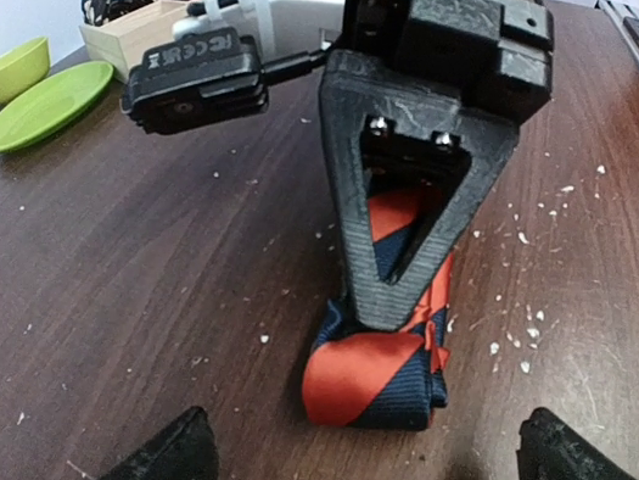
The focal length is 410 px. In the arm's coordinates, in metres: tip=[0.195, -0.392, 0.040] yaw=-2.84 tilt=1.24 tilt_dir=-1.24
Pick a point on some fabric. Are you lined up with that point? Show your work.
Fabric: at (368, 378)
Spot straight below the gripper: (373, 461)
Offset right in the picture ≈ 0.000 m
Offset up in the picture ≈ 0.019 m
Picture right, in the arm's axes = (cos(yaw), sin(yaw)) = (cos(-2.84), sin(-2.84)) = (-0.955, -0.297)
Picture up, in the arm's axes = (-sin(yaw), cos(yaw)) = (0.297, -0.955)
Move = offset right × picture right + offset up × picture up = 0.000 × (-0.955, -0.297) + 0.019 × (0.297, -0.955) = (0.006, -0.018) m
Goal = tip + move = (0.195, -0.392) + (0.006, -0.018) = (0.201, -0.410) m
Length of the move = √(0.006² + (-0.018)²) = 0.019 m
Lined up (within 0.02 m)? 0.019 < 0.02, so yes
